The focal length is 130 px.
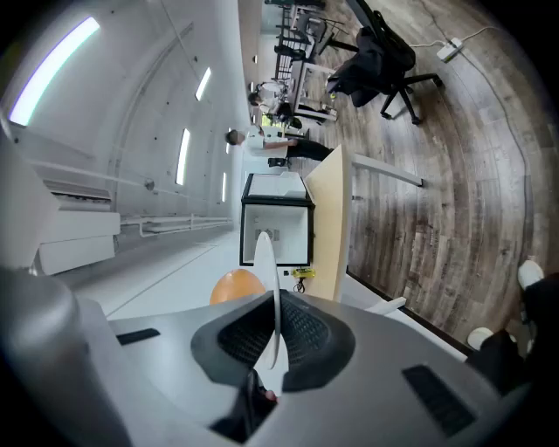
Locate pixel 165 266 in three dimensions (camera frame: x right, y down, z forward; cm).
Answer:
(-136.2, 50.2, 124.4)

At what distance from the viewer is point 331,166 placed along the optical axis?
1.996 feet

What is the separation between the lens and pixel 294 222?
3.374 ft

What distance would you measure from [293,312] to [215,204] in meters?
5.012

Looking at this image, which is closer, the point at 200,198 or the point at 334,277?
the point at 334,277

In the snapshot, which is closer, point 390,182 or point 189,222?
point 390,182

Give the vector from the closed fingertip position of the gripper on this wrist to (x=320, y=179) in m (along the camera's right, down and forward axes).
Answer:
(0.253, -0.323, 0.632)

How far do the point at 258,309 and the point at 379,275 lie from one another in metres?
1.368

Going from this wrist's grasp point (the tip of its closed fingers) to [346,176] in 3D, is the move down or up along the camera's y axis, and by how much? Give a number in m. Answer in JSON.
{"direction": "up", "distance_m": 0.261}

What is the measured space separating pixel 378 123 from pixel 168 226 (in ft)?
10.075

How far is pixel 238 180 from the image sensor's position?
4.700 metres

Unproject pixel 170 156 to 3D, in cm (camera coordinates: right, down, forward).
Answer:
(-247.7, -155.4, 229.4)

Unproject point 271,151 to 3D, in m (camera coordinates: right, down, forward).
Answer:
(-0.109, -0.961, 1.590)

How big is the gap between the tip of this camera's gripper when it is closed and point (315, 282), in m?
0.736

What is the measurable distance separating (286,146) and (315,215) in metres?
1.222

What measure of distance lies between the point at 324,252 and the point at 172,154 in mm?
3645

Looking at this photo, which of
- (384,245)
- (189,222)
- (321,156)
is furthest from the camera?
(189,222)

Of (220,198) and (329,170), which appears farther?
(220,198)

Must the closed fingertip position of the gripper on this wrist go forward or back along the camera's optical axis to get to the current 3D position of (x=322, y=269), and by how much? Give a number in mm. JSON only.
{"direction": "forward", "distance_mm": 566}

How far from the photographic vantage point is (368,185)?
118.0 cm

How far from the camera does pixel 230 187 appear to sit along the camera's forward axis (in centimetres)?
472.5

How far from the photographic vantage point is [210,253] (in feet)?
6.549

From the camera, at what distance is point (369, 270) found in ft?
3.729

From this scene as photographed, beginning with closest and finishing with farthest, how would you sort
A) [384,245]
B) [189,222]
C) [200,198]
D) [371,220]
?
[384,245] < [371,220] < [189,222] < [200,198]

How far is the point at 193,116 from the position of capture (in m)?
2.650

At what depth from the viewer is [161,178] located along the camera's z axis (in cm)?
213.5

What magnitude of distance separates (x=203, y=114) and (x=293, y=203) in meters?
4.678
